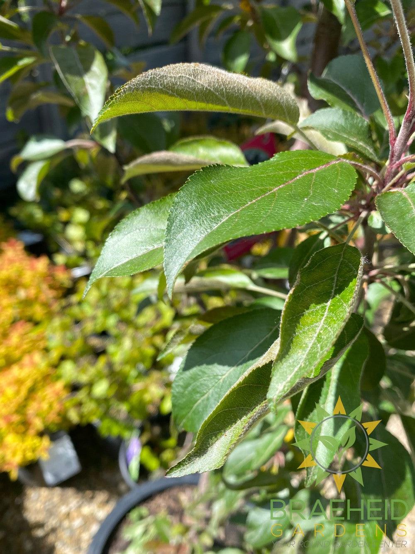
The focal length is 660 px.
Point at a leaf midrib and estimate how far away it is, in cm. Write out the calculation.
Pixel: (264, 196)
Edge pixels: (182, 266), (342, 159)
Size in pixels = √((342 − 182)² + (266 − 159)²) = 192 px
Physical size ≈ 7.5 cm
Depth = focal length × physical size / size in pixels = 660 × 7.5 / 192 = 25.8 cm
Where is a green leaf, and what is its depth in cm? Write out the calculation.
Pixel: (200, 93)
Edge pixels: (115, 92), (293, 98)
Size in pixels = √((293 − 115)² + (98 − 92)²) = 178 px
Physical size ≈ 7.3 cm
Depth = focal length × physical size / size in pixels = 660 × 7.3 / 178 = 27.1 cm
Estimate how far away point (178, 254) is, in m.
0.23
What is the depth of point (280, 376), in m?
0.23
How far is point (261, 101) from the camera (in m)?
0.28
